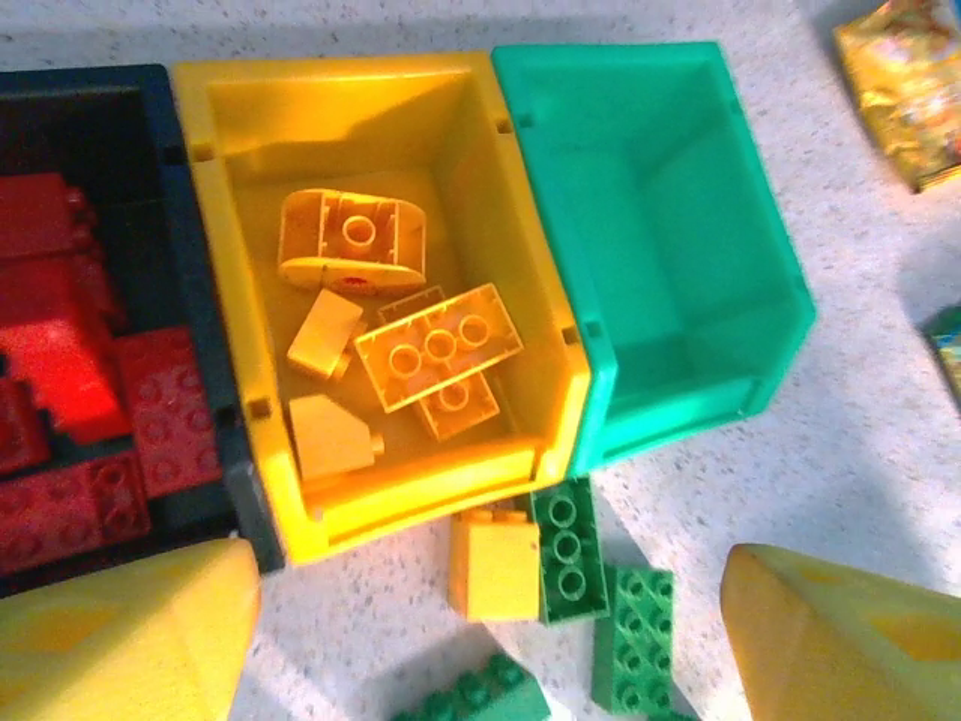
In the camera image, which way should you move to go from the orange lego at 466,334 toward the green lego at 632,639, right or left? right
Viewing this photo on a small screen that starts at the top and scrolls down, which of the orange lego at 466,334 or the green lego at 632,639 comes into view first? the orange lego
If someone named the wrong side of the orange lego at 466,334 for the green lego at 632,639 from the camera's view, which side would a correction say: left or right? right
